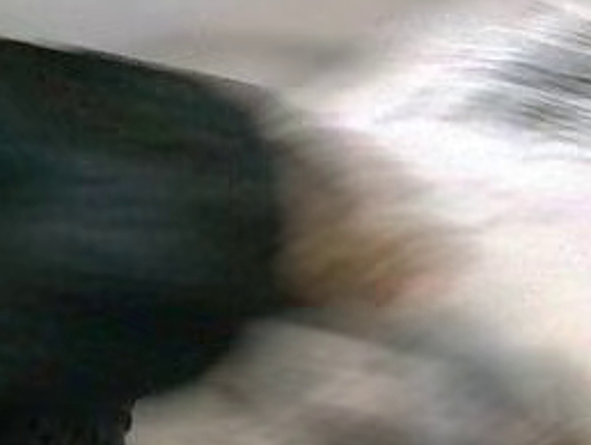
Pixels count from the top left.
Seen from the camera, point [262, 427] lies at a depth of 9.7 centimetres.
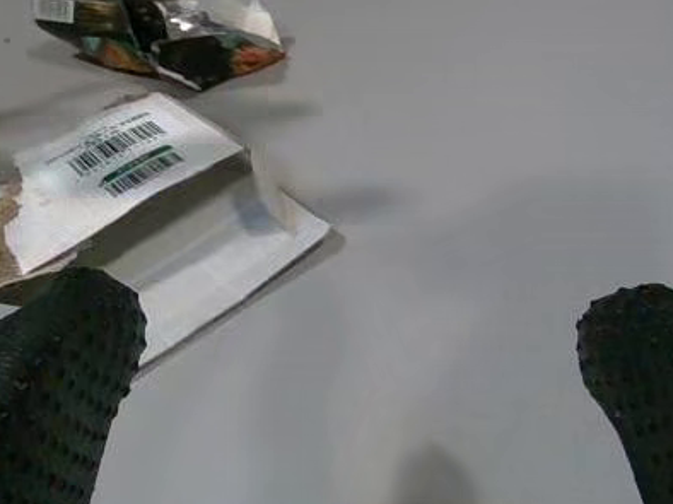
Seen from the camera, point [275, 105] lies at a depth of 29.6 centimetres.
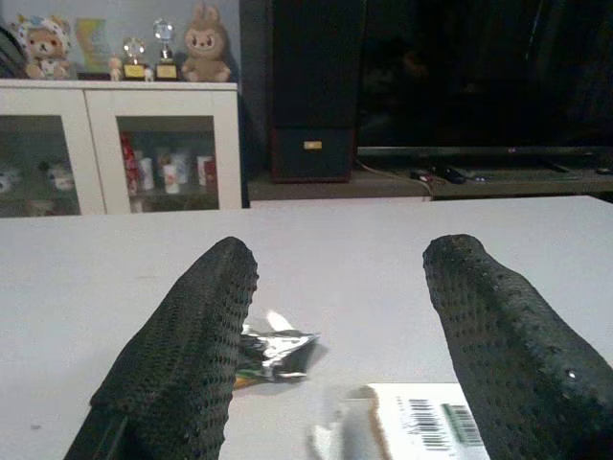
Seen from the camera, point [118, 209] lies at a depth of 104.7 centimetres.
